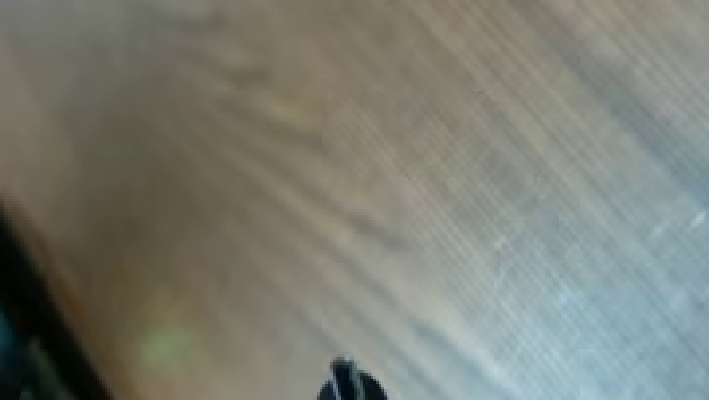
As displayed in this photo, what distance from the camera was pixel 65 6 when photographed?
0.40m

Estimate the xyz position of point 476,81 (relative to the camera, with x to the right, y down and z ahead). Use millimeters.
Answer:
(36, -35, 255)

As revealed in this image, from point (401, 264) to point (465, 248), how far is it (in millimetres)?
28

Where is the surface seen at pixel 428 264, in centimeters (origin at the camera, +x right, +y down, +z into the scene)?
(2.4, 2.1, 28.0)

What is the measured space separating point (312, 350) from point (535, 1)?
15.6 cm

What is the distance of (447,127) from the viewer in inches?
10.46

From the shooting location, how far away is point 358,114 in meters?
0.29

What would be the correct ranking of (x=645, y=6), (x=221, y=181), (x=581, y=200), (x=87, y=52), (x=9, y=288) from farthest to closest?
(x=9, y=288) → (x=87, y=52) → (x=221, y=181) → (x=581, y=200) → (x=645, y=6)

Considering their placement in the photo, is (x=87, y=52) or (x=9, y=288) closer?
(x=87, y=52)

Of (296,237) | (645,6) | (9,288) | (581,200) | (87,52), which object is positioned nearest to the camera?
(645,6)

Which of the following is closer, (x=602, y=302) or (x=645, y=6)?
(x=645, y=6)

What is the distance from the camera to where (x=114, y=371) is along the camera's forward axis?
0.43 metres

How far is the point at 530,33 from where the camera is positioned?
0.24 m

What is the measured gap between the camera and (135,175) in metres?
0.39

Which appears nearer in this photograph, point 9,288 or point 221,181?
point 221,181

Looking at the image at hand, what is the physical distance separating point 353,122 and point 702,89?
11.9cm

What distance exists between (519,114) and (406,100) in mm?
42

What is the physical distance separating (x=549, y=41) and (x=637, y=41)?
0.03 metres

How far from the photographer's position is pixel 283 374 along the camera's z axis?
13.40 inches

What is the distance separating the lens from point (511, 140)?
0.25m

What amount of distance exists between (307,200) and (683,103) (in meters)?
0.14

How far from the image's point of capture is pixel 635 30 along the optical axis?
0.22 m

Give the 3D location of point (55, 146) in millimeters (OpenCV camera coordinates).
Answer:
(-144, -26, 429)
